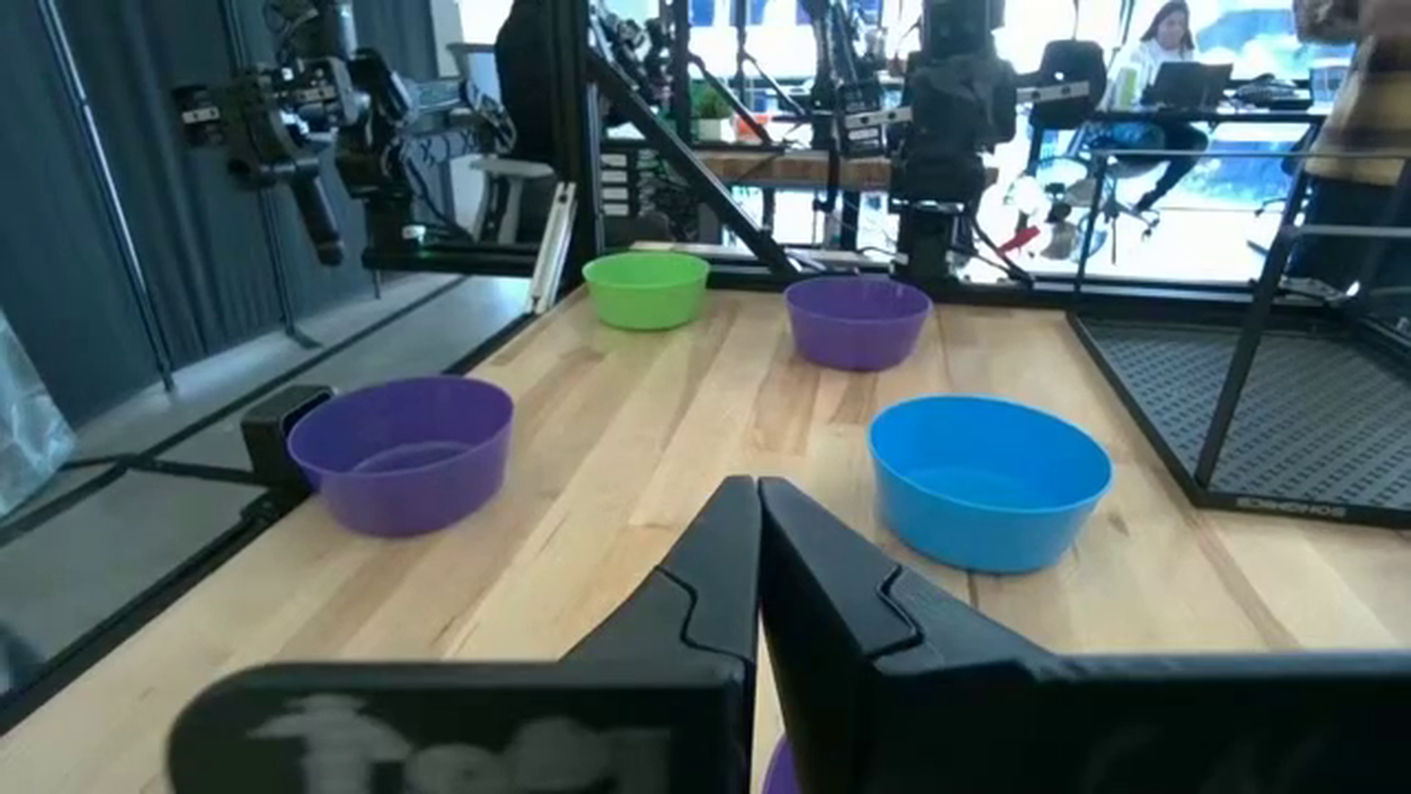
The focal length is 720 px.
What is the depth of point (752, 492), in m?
0.098
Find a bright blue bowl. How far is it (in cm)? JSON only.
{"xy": [993, 473], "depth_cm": 41.7}
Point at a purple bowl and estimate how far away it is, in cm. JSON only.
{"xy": [400, 448], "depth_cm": 44.8}
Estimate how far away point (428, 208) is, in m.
0.843
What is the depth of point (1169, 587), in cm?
33.5
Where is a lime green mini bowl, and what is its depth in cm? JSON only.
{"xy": [653, 301], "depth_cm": 63.9}
